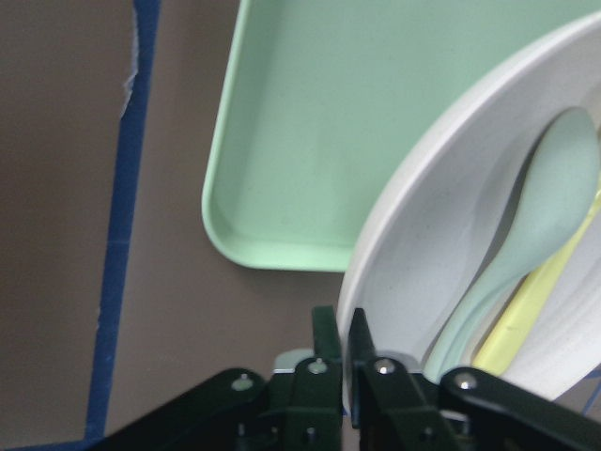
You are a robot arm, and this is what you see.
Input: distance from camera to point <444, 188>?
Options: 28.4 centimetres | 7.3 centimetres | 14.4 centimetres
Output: 14.4 centimetres
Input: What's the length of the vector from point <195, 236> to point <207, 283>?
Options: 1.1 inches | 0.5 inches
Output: 1.1 inches
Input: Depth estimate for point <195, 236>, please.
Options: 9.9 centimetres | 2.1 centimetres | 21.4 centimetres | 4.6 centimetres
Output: 21.4 centimetres
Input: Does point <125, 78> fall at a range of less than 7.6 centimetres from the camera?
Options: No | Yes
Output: No
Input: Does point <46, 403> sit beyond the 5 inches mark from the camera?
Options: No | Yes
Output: Yes
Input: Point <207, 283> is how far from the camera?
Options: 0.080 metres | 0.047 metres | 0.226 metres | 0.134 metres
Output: 0.226 metres
